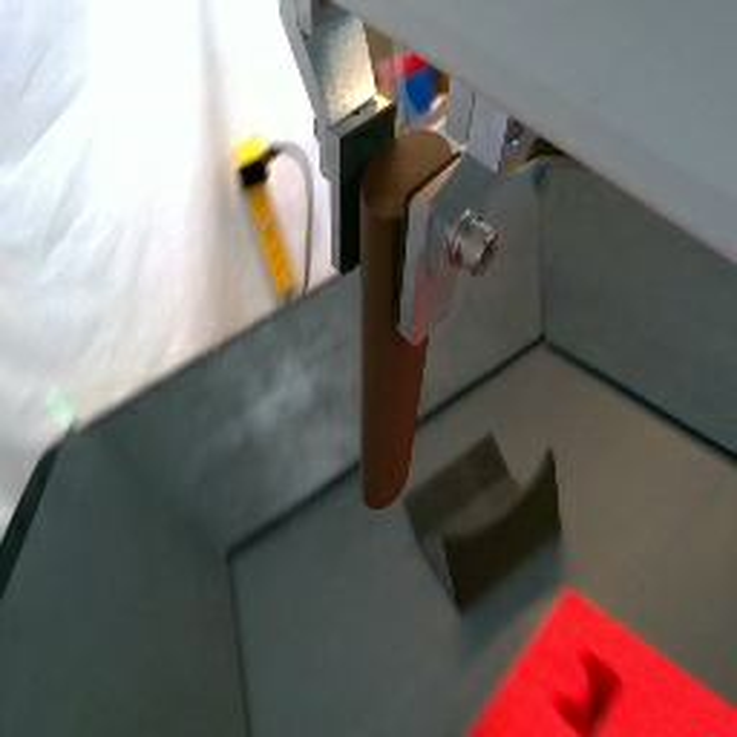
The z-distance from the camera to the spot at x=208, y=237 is 28 inches.
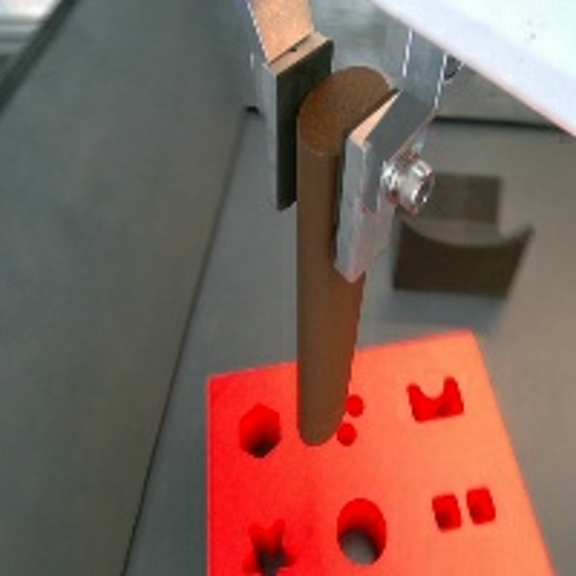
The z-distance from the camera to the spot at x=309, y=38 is 5 inches.
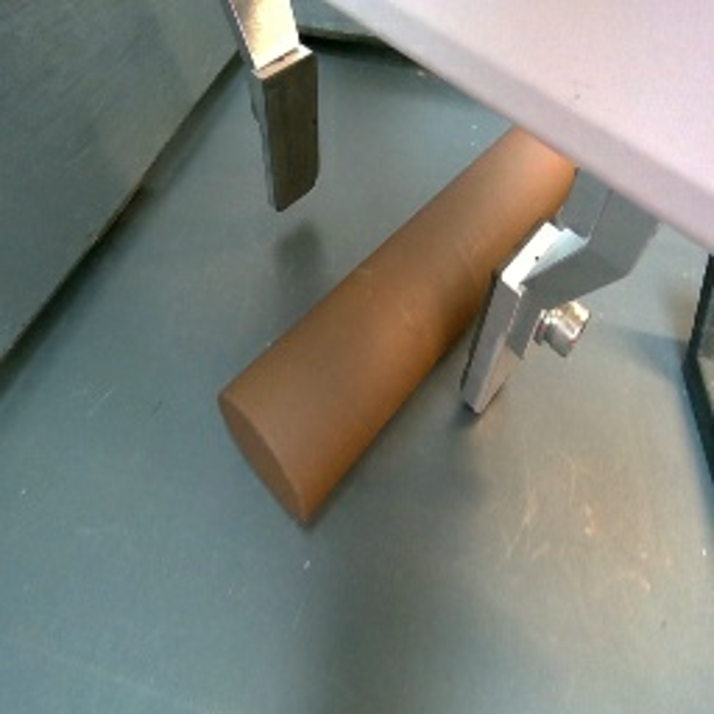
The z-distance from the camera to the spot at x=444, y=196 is 6 inches.
